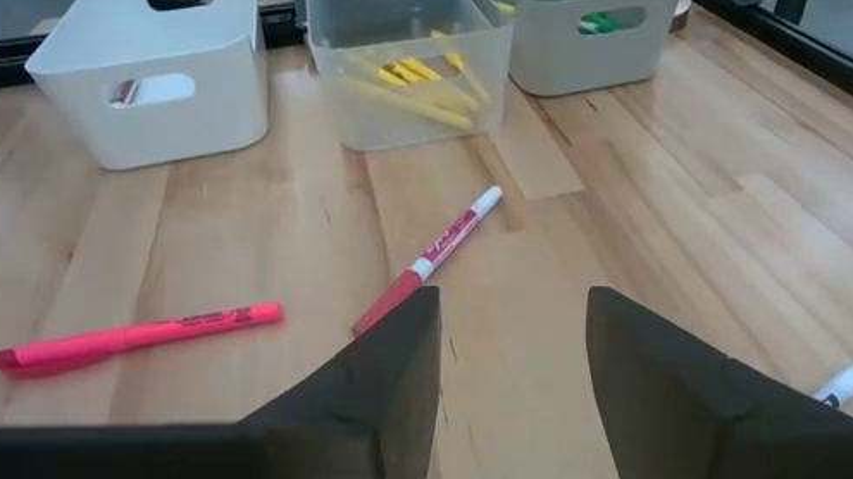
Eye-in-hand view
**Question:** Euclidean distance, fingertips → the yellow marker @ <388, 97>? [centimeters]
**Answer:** 29.7

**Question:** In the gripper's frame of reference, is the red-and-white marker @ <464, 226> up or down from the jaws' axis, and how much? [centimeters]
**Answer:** down: 6.5

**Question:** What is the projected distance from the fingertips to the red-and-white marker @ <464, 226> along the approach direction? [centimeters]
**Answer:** 20.8

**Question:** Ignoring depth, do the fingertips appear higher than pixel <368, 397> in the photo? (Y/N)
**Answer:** Y

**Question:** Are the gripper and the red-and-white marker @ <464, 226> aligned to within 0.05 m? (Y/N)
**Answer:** N

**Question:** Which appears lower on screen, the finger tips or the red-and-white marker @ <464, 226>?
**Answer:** the finger tips

